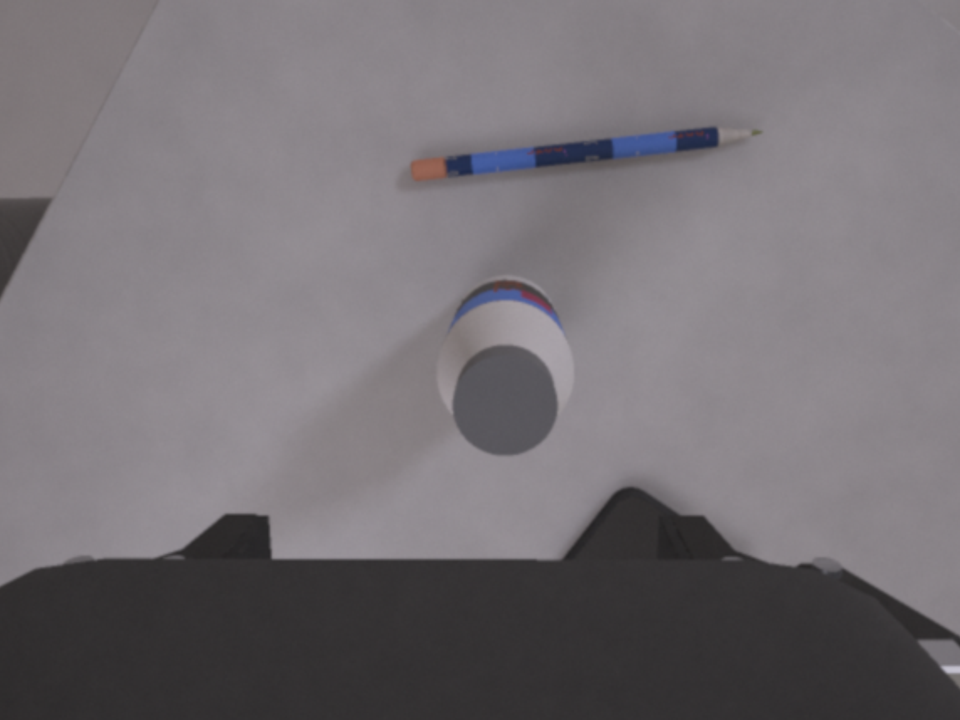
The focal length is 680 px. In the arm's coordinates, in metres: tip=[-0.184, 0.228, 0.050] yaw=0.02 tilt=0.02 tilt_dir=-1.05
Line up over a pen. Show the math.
Pen: at (576, 153)
Going straight down, the gripper lands at: (477, 432)
Error right in the image: about 0.037 m
Error up in the image: about 0.082 m
Image right, in the arm's axes = (cos(yaw), sin(yaw)) = (cos(0.02), sin(0.02)) = (1.000, 0.020)
Image up, in the arm's axes = (-sin(yaw), cos(yaw)) = (-0.020, 1.000)
Move = error right * image right + error up * image up = 0.037 * (1.000, 0.020) + 0.082 * (-0.020, 1.000) = (0.035, 0.083) m
Target = tip + move = (-0.184, 0.228) + (0.035, 0.083) = (-0.149, 0.311) m
Distance to move = sqrt(0.035^2 + 0.083^2) = 0.090 m
Already lined up (within 0.02 m)? 0.090 >= 0.02, so no
